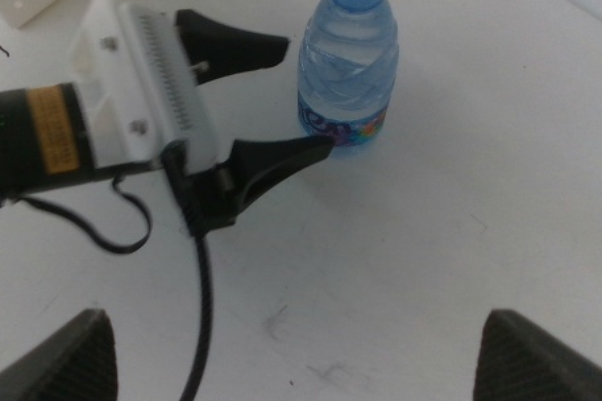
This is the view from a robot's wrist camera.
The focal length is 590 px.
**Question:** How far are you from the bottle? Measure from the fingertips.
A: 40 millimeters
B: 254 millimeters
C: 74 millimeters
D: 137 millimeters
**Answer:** B: 254 millimeters

